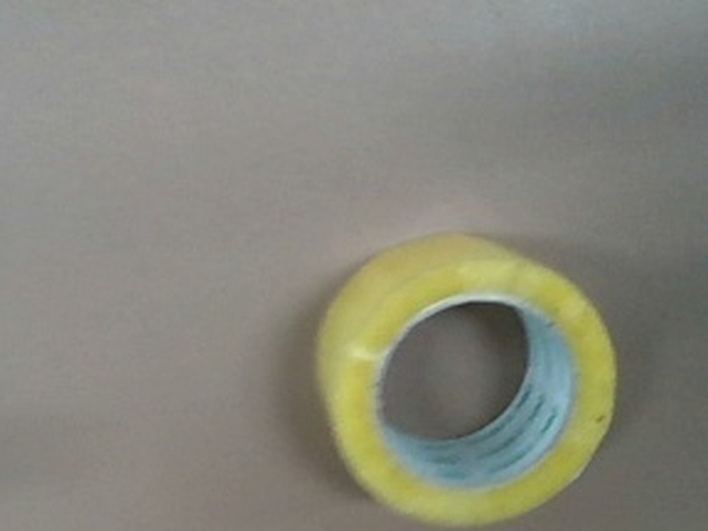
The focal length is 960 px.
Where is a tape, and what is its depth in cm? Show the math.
Location: (478, 478)
Edge pixels: (422, 238), (514, 516)
Size in pixels = sqrt((514 - 422)^2 + (516 - 238)^2) = 293 px
Real size ≈ 11.8 cm
Distance = focal length * real size / size in pixels = 960 * 11.8 / 293 = 38.7 cm
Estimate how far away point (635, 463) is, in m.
0.431
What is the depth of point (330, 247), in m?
0.398
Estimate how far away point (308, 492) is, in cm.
42.7
